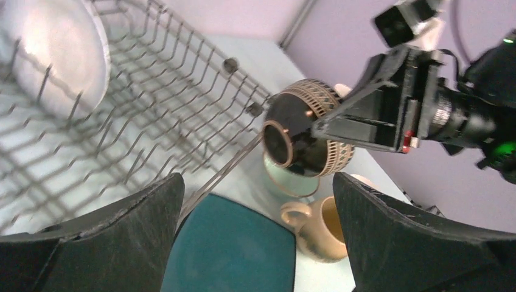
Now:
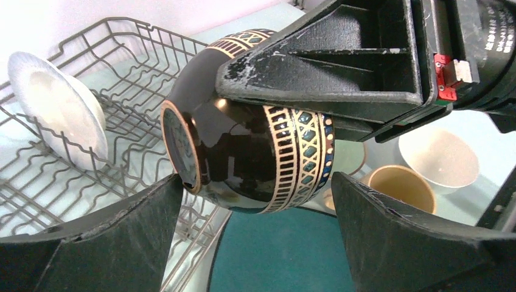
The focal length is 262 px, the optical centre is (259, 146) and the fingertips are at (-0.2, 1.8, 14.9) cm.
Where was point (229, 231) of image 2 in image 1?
[191, 218]
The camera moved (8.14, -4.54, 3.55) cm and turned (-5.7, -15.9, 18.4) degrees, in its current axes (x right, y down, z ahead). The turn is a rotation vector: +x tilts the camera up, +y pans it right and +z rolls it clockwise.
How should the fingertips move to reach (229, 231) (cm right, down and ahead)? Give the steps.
Same point in image 1: (191, 218)
Lens distortion: small
Without the rotation = (191, 218) rotated by (5.7, 15.9, -18.4) degrees = (286, 195)
Parallax in x = 286 - 229 = 57 px
Pixels from centre = 286 - 259 = 27 px
Depth = (focal length * move right - pixels from centre * move ahead) / parallax = (262 * 8.14 - 27 * 3.55) / 57 = (2132.68 - 95.85) / 57 = 2036.83 / 57 = 35.7 cm
Right of the camera = (x - centre x) * depth / focal length = (229 - 259) * 35.7 / 262 = -4.1 cm
Down from the camera = (y - centre y) * depth / focal length = (231 - 146) * 35.7 / 262 = 11.6 cm
From the fingertips = (right, down, depth) - fingertips = (-4.1, 11.6, 35.7) - (-0.2, 1.8, 14.9) = (-3.9, 9.8, 20.8) cm
If I closed now, would that point be between the fingertips? no
